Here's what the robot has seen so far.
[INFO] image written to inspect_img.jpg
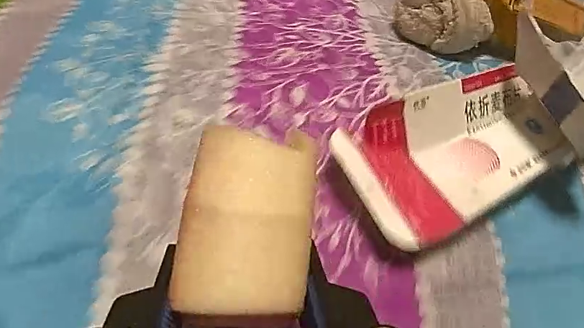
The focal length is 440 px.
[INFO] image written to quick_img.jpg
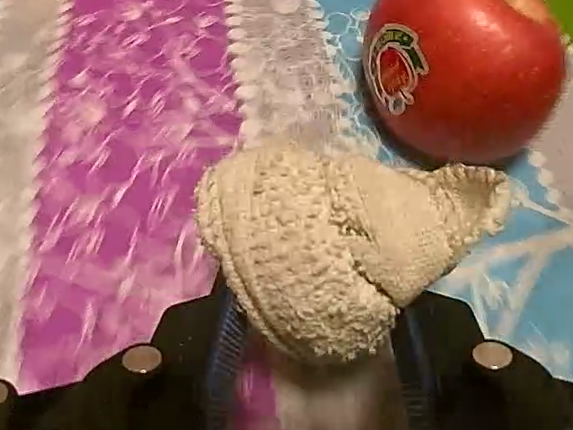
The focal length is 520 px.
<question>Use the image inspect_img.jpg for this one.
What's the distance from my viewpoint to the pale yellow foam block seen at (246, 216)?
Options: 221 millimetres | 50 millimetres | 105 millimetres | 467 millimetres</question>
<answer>105 millimetres</answer>
